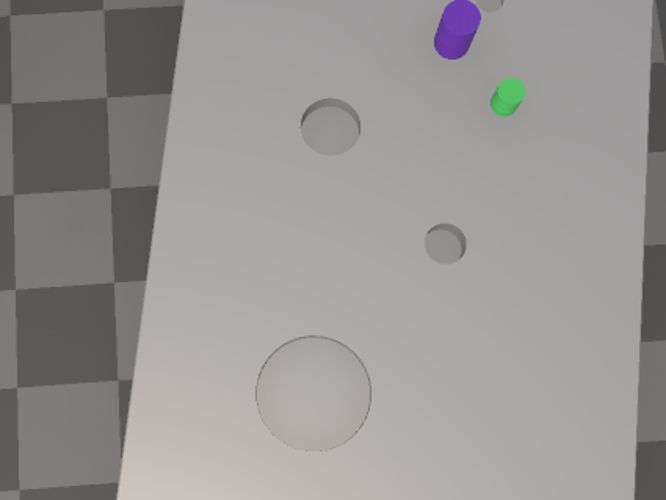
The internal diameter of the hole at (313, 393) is 3.5 cm.
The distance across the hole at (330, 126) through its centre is 1.9 cm.
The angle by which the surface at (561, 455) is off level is 0°.
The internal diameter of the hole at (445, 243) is 1.3 cm.
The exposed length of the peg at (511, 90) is 1.0 cm.
